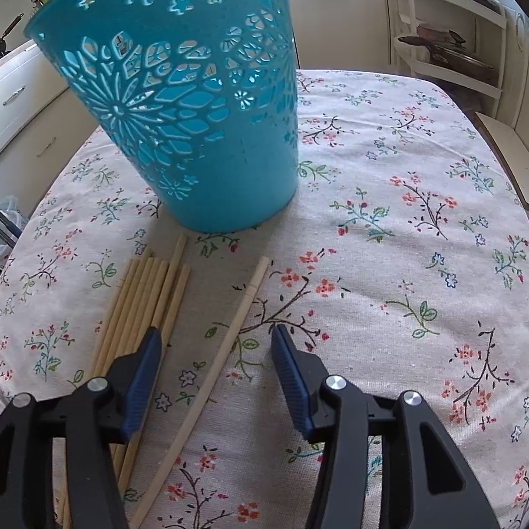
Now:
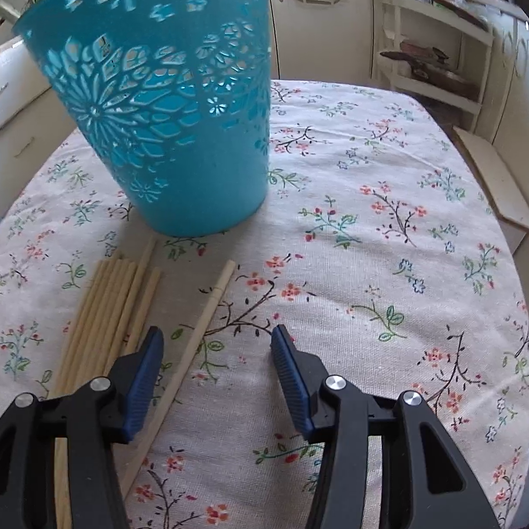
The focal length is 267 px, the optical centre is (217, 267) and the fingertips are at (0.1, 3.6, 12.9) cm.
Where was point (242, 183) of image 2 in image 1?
[272, 177]
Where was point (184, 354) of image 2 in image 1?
[218, 353]
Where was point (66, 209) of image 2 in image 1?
[93, 208]
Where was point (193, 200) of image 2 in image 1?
[224, 196]
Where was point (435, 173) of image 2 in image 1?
[463, 163]
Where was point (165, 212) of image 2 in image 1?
[195, 209]
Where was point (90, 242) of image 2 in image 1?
[119, 240]
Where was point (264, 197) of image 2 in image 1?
[295, 190]
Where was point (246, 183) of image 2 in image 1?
[276, 177]
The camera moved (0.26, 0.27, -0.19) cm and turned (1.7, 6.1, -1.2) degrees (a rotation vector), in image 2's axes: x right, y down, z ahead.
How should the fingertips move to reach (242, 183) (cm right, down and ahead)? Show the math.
In image 1: (272, 177)
Lens distortion: small
Without the rotation = (272, 177) rotated by (-1.7, -6.1, 1.2) degrees = (244, 188)
Shift in y = 188 − 183 = 5 px, too small to triangulate
Depth by eye ≈ 14.5 cm
Right of the camera = (x − centre x) × depth / focal length = (242 − 217) × 14.5 / 267 = 1.4 cm
Down from the camera = (y − centre y) × depth / focal length = (183 − 267) × 14.5 / 267 = -4.6 cm
From the fingertips = (right, down, depth) − fingertips = (1.4, -4.6, 14.5) − (0.1, 3.6, 12.9) = (1.3, -8.2, 1.6) cm
Would the fingertips close on that exact spot? no
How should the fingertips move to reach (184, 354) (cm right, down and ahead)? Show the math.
In image 1: (218, 353)
Lens distortion: small
Without the rotation = (218, 353) rotated by (-1.7, -6.1, 1.2) degrees = (187, 362)
Shift in y = 362 − 354 = 8 px, too small to triangulate
Depth by eye ≈ 12.9 cm
Right of the camera ≈ -1.7 cm
Down from the camera ≈ 4.4 cm
From the fingertips = (right, down, depth) − fingertips = (-1.7, 4.4, 12.9) − (0.1, 3.6, 12.9) = (-1.8, 0.8, 0.0) cm
Would the fingertips close on that exact spot? yes
